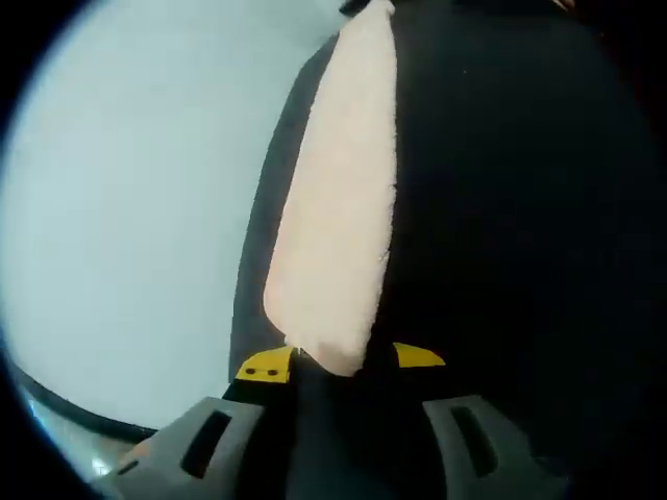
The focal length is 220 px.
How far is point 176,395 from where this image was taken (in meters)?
0.35

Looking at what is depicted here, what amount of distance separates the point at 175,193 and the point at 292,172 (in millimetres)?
309

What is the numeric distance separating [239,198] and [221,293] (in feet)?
0.78

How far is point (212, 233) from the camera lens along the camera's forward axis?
0.46 meters

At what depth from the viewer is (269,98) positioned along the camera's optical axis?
0.53 meters

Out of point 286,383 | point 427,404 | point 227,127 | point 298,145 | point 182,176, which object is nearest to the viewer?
point 427,404

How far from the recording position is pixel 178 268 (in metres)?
0.40

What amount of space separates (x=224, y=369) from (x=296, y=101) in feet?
2.30

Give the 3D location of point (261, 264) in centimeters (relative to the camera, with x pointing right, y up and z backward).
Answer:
(-13.3, -2.2, -36.0)

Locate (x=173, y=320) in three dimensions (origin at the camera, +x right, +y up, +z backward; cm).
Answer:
(-38.3, -16.0, -38.7)

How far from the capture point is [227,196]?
18.98 inches

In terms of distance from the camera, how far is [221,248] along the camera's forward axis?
1.560ft

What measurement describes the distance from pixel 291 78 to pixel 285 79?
0.094ft

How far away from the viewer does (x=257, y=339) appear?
32.4 centimetres

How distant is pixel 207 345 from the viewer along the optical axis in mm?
437

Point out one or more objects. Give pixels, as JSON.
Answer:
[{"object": "pale table", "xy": [136, 208]}, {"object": "cream towel", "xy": [340, 198]}]

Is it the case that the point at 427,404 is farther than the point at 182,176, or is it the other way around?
the point at 182,176

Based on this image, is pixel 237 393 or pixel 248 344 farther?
pixel 248 344
